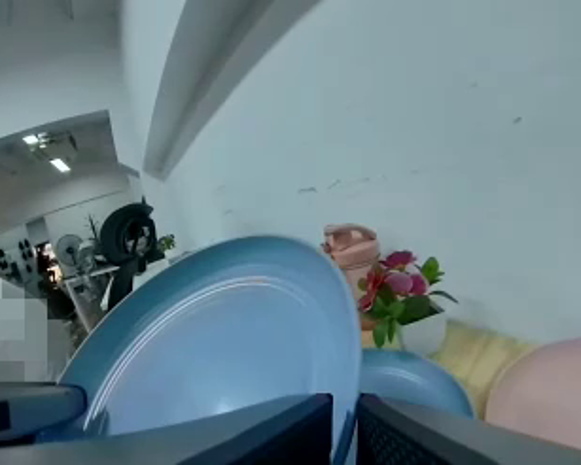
Estimate the true distance between the smaller blue plate seen at (415, 384) and the surface at (385, 373). Measure in cm. Roughly is fine. 4
What's the camera depth reading for the smaller blue plate seen at (415, 384)? Measure in cm. Roughly is fine. 27
Any idea how far the surface at (169, 288) is from the surface at (154, 241)? Measure in cm. Roughly is fine. 69
How far away from the viewer does the surface at (385, 373) sit? Measure in cm. Roughly is fine. 31
How much depth separates the surface at (551, 384) from the surface at (523, 180)? Measure in cm. Roughly is fine. 6
Work out how far the surface at (154, 241) is from the camera's viewpoint. Measure in cm. Roughly is fine. 85
Depth reading at the surface at (169, 288)? Measure in cm. Roughly is fine. 23
Which sits in front relative to the camera, the surface at (561, 386) or the surface at (500, 312)? surface at (561, 386)
